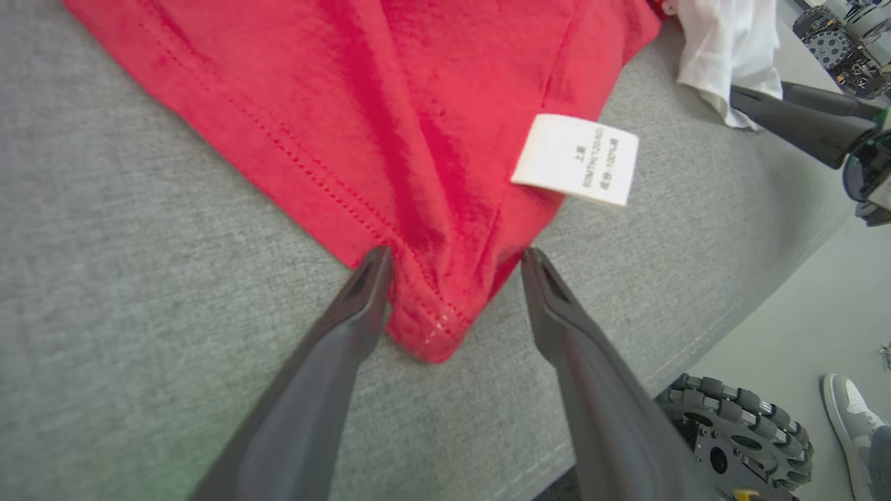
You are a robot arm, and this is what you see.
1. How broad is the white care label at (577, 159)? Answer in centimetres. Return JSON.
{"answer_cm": 3.1}
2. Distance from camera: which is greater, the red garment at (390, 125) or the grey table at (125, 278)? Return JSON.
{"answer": "red garment"}
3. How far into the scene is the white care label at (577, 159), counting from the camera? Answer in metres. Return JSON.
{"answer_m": 0.095}
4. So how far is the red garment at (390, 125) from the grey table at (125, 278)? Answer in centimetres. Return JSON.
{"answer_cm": 7.2}
